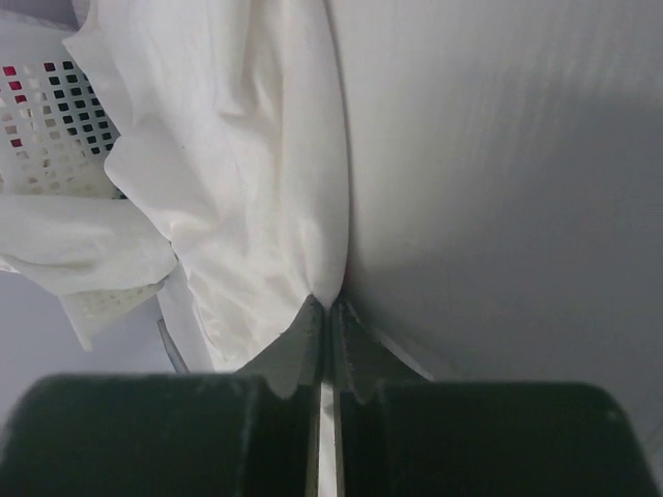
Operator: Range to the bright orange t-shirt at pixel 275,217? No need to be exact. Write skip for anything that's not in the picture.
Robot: skip
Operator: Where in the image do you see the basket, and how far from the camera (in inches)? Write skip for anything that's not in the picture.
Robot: 41,125, 13 inches
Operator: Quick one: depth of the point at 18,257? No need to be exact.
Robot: About 14 inches.
